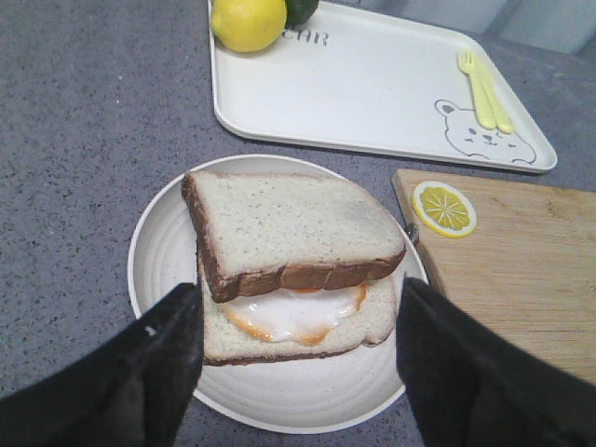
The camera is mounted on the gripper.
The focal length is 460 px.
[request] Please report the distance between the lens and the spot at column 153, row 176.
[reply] 0.343 metres
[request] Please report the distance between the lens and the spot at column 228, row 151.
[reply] 0.384 metres
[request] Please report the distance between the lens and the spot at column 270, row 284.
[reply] 0.262 metres
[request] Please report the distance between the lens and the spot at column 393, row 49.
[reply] 0.580 metres
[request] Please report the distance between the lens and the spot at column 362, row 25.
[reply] 0.595 metres
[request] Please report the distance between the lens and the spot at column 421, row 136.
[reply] 0.475 metres
